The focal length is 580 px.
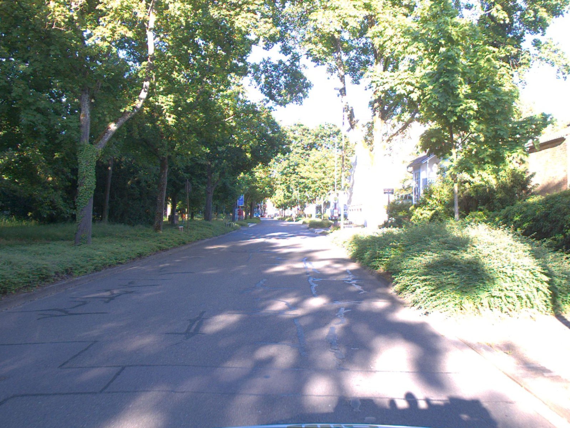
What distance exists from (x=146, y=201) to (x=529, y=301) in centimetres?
3999

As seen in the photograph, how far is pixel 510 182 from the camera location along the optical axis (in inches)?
899

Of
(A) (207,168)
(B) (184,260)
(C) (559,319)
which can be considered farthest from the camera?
(A) (207,168)

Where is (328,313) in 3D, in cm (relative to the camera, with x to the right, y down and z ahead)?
(69, 149, 908)

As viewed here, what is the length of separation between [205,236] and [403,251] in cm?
2375

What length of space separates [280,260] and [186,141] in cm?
1286

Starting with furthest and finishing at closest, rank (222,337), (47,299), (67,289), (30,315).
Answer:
(67,289), (47,299), (30,315), (222,337)

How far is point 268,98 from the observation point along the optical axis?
30.5 m

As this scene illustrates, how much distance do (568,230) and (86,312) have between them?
1180cm

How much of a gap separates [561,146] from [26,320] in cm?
2046

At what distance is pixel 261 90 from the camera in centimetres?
3001

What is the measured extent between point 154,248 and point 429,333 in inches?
614

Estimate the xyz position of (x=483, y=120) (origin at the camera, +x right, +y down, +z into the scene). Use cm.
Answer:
(466, -209, 1336)

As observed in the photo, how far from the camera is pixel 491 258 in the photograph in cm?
925

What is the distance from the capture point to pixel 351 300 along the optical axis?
34.5 feet

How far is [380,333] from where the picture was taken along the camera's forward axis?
7.65 meters

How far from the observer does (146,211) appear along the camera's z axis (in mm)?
46803

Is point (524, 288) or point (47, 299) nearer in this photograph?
point (524, 288)

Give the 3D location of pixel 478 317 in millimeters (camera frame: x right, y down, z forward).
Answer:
(2800, 1429, 8251)

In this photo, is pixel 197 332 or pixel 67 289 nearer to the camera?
pixel 197 332

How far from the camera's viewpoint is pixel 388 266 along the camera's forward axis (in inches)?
534

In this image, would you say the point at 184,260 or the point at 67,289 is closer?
the point at 67,289

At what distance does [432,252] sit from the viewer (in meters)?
10.4
